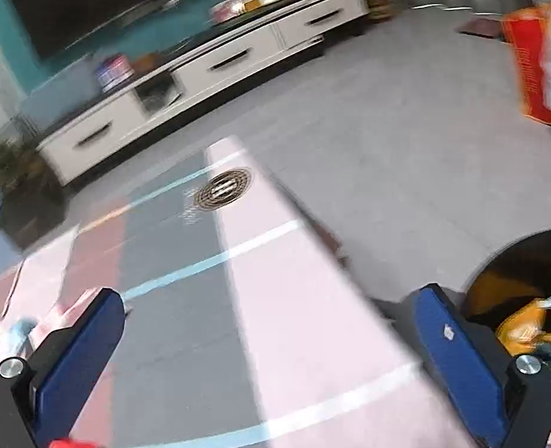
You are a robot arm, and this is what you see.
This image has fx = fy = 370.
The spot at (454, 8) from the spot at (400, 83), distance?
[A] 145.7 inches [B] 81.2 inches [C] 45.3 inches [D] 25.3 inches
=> [C] 45.3 inches
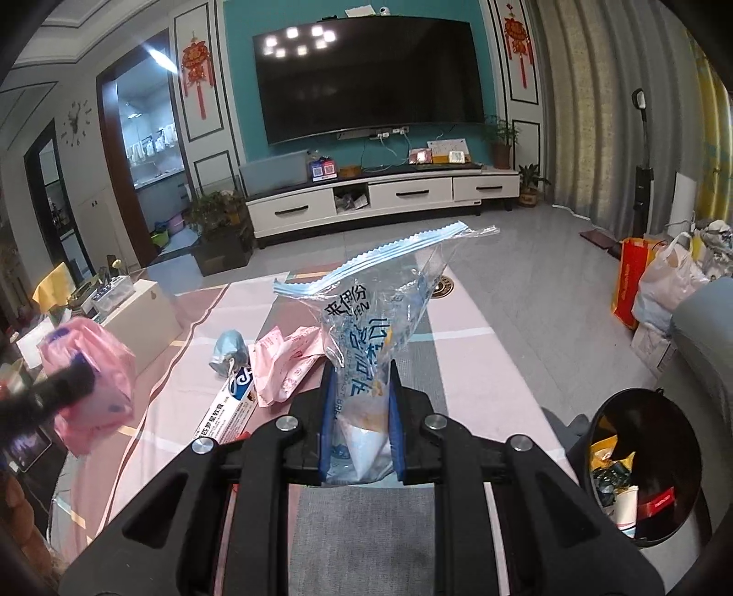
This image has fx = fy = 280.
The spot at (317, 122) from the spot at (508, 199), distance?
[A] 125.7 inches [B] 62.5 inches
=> [B] 62.5 inches
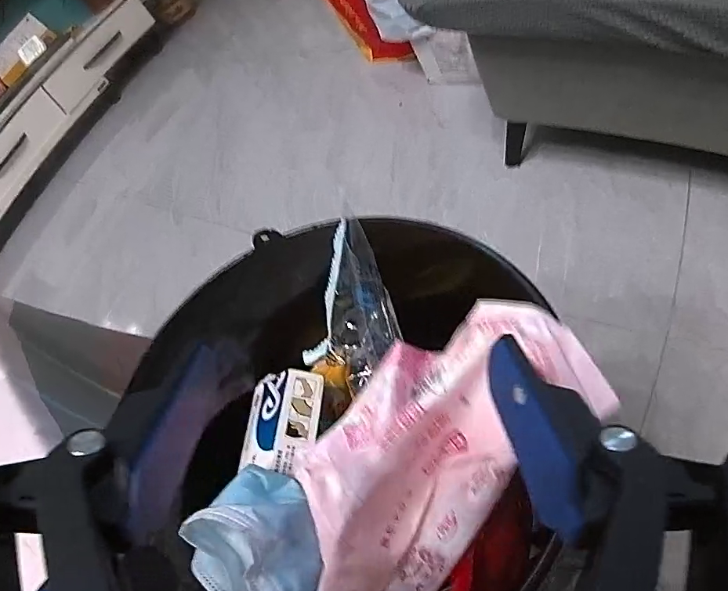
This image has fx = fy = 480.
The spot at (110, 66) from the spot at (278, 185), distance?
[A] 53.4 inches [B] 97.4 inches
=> [A] 53.4 inches
